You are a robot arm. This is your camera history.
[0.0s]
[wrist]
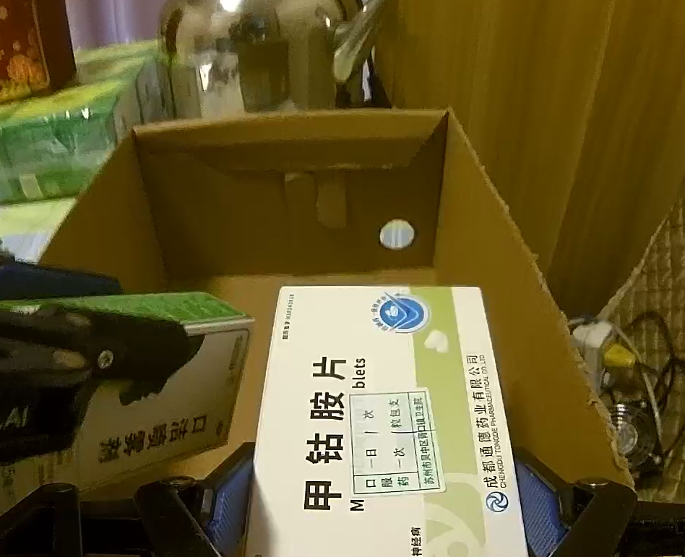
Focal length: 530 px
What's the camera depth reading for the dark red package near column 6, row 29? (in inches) 17.5 inches
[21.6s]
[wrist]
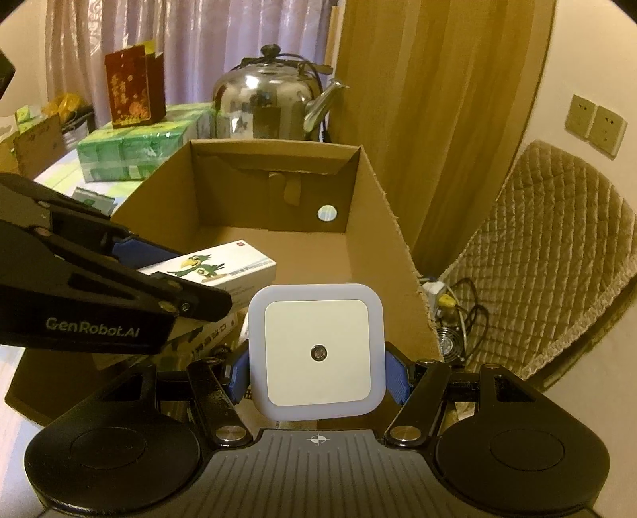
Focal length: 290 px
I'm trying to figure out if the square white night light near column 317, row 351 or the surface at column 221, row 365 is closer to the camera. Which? the surface at column 221, row 365
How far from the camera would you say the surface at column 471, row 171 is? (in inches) 26.4 inches
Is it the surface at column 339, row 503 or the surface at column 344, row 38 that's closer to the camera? the surface at column 339, row 503
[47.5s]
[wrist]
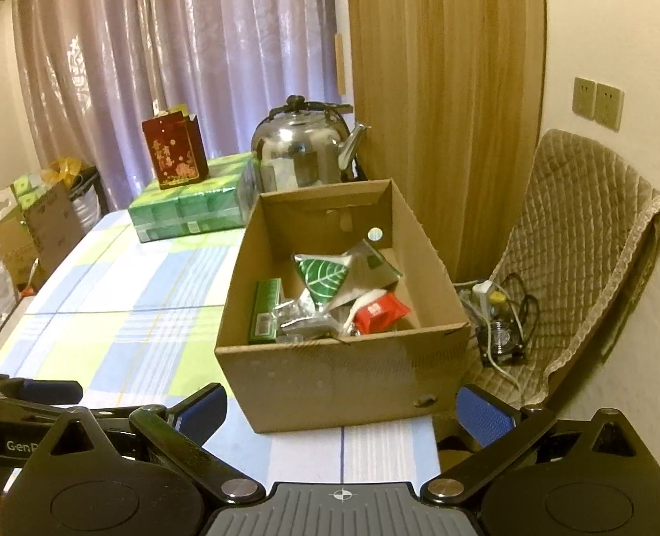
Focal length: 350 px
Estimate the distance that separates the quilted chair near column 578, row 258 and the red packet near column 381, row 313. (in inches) 19.2 inches
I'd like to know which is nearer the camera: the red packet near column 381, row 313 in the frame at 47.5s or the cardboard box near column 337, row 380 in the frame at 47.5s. the cardboard box
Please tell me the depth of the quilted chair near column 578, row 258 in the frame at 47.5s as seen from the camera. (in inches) 23.3 inches
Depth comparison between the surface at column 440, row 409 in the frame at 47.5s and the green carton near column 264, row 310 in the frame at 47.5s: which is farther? the green carton near column 264, row 310 in the frame at 47.5s
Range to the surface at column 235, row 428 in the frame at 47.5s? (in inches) 13.7 inches
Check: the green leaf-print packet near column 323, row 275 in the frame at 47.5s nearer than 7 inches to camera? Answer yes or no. no
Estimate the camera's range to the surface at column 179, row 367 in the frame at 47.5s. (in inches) 16.9 inches
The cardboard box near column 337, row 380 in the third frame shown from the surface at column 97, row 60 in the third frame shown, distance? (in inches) 77.5 inches
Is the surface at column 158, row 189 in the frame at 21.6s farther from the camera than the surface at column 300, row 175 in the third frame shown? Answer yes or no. no
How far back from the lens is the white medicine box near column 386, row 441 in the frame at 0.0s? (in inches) 5.1 inches
